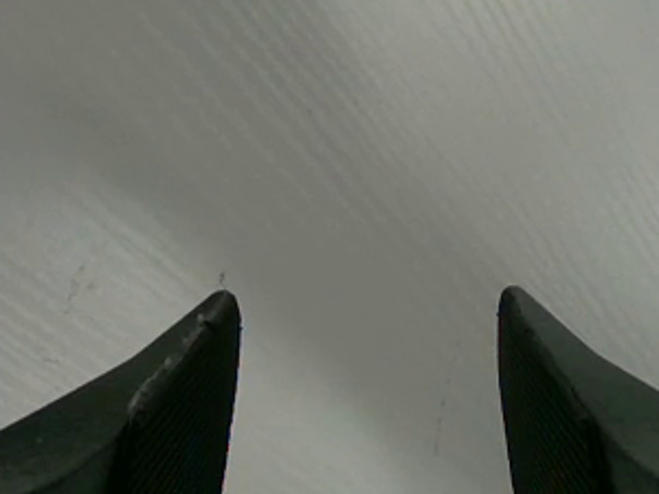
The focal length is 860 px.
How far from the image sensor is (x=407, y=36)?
22.0 centimetres

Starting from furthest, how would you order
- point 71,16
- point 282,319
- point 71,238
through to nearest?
1. point 282,319
2. point 71,238
3. point 71,16

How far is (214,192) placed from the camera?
22.0 centimetres

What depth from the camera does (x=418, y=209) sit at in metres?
0.244

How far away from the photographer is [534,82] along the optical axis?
23.9 cm

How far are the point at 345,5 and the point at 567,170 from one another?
0.089m

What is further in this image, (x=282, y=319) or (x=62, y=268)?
(x=282, y=319)

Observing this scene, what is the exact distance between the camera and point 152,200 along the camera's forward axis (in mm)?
216

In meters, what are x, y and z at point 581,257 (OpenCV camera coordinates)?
(0.080, 0.003, 0.272)

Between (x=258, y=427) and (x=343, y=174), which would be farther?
(x=258, y=427)

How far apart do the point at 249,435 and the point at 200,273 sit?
0.188ft

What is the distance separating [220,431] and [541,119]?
15.1 centimetres

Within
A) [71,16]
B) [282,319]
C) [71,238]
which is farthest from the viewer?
[282,319]

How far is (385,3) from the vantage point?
0.702 ft

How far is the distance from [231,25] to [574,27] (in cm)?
9.8

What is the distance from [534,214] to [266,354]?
0.090 m

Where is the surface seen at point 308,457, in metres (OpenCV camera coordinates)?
(-0.006, 0.064, 0.269)

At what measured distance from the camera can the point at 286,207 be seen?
0.229m

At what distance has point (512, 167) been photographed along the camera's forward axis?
0.816 feet

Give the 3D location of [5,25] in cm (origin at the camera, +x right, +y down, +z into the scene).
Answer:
(-7.0, -4.8, 18.7)

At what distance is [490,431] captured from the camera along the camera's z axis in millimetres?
291

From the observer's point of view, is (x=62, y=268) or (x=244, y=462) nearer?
(x=62, y=268)

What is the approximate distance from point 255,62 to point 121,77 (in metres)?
0.032
